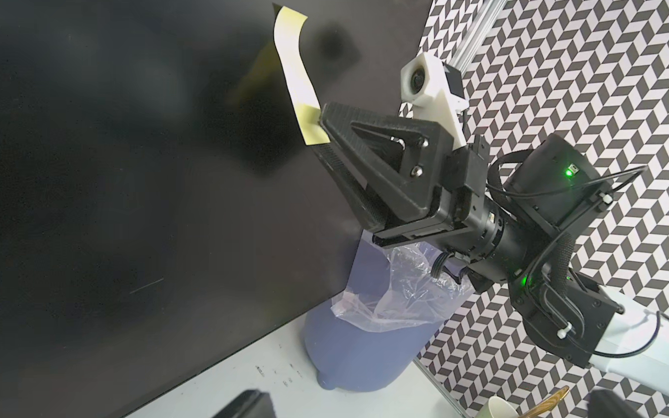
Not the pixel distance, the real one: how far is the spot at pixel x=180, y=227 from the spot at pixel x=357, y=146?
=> About 0.11 meters.
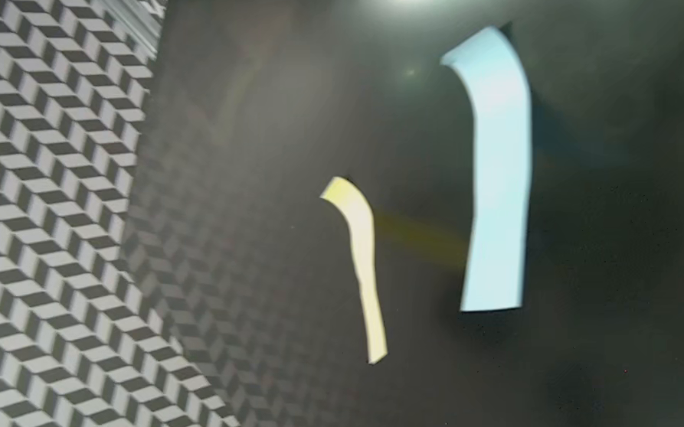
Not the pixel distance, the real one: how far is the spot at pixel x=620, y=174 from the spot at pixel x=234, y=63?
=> About 0.16 meters.
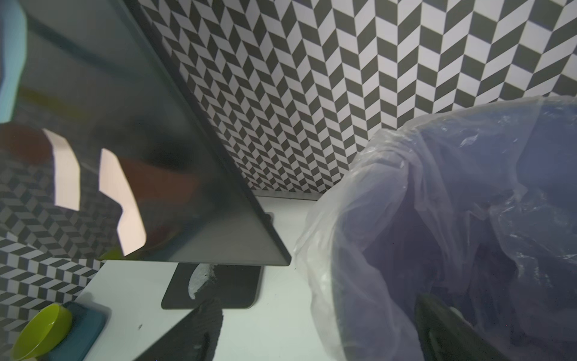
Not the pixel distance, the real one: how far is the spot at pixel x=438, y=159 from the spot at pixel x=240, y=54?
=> About 0.31 meters.
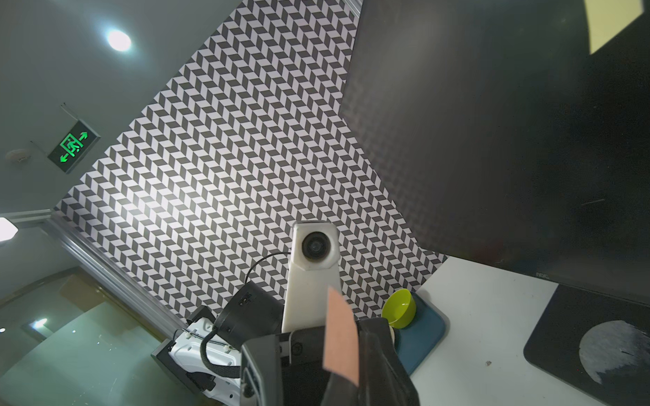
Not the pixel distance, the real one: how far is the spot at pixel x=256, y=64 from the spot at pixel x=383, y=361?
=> About 0.78 meters.
